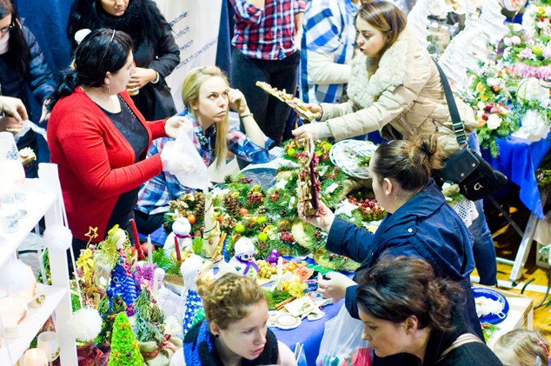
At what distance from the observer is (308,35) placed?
36.2 feet

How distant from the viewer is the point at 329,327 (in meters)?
6.25

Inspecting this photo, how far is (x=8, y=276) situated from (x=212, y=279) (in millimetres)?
1451

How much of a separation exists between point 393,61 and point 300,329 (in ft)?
6.86

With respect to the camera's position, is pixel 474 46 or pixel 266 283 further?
pixel 474 46

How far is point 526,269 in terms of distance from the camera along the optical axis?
431 inches

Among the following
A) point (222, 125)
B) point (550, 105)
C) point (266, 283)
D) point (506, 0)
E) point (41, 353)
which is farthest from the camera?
point (506, 0)

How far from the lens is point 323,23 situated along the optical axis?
428 inches

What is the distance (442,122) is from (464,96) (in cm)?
226

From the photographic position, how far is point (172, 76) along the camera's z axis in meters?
11.3

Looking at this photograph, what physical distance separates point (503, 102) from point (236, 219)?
10.0 feet

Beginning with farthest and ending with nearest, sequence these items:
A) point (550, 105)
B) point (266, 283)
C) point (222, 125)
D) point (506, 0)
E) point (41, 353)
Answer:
point (506, 0), point (550, 105), point (222, 125), point (266, 283), point (41, 353)

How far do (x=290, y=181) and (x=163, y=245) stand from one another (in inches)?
28.1

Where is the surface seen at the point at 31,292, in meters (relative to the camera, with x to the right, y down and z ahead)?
(-0.78, 0.35, 5.24)

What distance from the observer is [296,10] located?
11738 millimetres

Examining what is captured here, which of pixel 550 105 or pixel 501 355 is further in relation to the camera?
pixel 550 105

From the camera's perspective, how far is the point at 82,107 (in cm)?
701

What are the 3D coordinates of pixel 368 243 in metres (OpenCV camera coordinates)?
(0.35, 0.23, 6.18)

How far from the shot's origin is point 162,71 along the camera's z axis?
9.80 meters

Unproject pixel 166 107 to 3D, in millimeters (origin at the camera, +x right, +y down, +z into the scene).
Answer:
(-670, -464, 10036)

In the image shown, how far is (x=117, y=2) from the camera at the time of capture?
29.9 feet

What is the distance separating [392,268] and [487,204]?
7.04 metres
